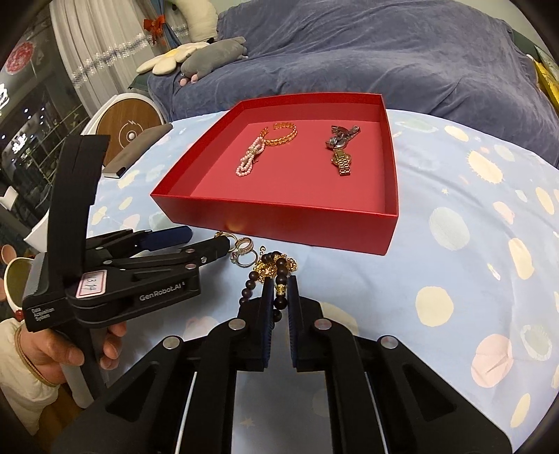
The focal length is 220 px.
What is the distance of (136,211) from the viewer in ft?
0.939

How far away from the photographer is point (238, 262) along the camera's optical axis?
0.188m

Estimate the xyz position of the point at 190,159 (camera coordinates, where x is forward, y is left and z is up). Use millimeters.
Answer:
(257, 116, 89)

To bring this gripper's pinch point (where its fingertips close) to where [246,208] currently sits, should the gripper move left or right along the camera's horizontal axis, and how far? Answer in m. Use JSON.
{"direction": "left", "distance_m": 0.027}

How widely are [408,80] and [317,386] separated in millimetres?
838

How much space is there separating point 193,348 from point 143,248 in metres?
0.147

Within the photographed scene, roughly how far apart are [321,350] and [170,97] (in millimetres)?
1385

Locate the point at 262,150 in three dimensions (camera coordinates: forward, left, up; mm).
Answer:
(293, 24, 109)

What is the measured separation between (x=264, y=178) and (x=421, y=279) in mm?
198

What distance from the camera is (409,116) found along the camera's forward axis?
0.926ft

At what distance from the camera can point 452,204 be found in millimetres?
168

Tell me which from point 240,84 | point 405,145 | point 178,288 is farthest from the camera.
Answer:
point 240,84

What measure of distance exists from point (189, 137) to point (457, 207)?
1.567 feet

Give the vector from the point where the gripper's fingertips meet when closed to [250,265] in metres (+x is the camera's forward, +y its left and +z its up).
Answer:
(0.054, 0.026, 0.004)

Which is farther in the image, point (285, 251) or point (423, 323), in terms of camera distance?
point (285, 251)

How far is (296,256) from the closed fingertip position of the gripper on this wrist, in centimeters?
5.4

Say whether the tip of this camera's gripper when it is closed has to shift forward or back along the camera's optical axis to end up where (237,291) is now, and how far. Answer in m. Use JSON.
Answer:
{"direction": "forward", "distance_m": 0.041}

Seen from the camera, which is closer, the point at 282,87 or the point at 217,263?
the point at 217,263

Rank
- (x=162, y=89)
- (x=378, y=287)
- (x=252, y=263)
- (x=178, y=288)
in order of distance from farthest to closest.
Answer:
(x=162, y=89), (x=252, y=263), (x=378, y=287), (x=178, y=288)

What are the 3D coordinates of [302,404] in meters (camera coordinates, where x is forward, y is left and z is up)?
(0.105, -0.015, -0.116)

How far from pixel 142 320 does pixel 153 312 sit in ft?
0.057

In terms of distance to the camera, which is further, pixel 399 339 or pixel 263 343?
pixel 399 339

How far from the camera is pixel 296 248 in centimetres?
18.5

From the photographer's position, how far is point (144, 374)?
4.8 centimetres

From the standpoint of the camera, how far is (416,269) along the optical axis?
0.144m

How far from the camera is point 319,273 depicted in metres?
0.165

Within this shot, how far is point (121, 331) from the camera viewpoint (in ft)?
0.370
